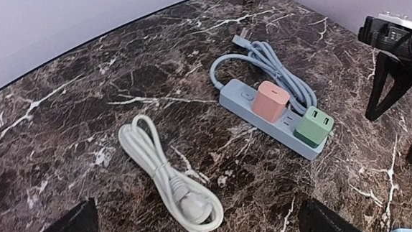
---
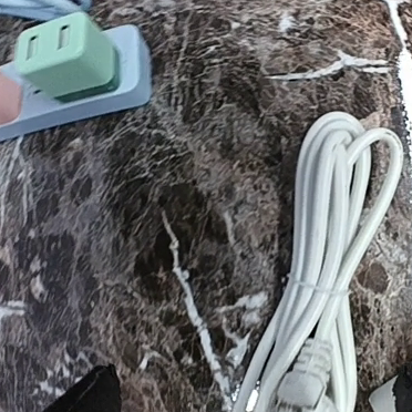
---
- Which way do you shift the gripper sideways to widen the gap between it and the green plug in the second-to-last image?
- Left
